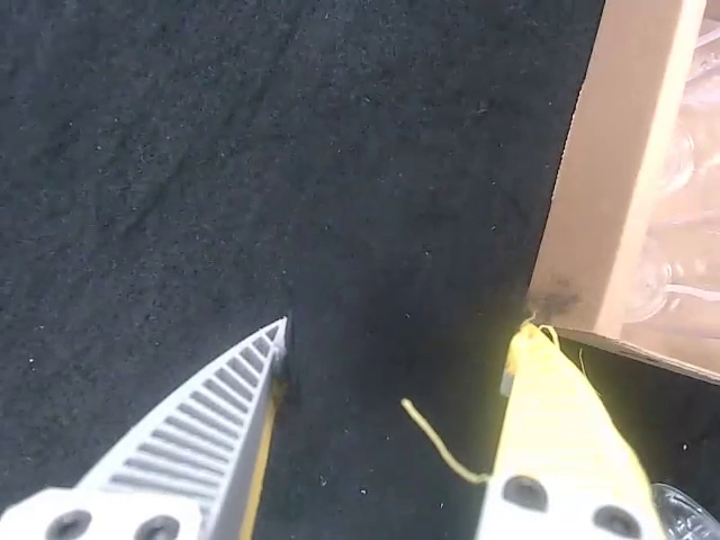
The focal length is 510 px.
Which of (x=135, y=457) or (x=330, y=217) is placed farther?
(x=330, y=217)

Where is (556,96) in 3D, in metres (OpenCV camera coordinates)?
(0.087, -0.070, 0.212)

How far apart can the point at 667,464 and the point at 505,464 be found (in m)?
0.169

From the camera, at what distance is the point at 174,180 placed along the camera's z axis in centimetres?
18.8

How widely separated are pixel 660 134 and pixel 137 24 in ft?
0.604

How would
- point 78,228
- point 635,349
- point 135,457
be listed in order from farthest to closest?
point 78,228 > point 635,349 > point 135,457

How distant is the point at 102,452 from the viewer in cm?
18.0

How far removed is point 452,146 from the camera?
205mm

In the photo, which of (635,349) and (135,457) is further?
(635,349)

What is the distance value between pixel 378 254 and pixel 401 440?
71mm

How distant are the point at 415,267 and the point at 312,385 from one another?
0.198 ft

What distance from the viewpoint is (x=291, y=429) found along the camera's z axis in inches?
7.42

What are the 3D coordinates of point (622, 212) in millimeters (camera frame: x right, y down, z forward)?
(86, -17, 159)

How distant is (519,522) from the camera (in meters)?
0.072

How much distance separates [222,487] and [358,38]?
6.89 inches

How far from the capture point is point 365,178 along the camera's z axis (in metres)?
0.199

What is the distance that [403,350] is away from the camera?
0.645 feet

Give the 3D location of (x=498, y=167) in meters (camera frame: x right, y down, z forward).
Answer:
(0.061, -0.040, 0.207)

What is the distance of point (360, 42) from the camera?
202mm

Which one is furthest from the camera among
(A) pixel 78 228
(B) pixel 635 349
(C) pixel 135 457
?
(A) pixel 78 228

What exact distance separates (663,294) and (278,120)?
0.563ft

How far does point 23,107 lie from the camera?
0.600 ft
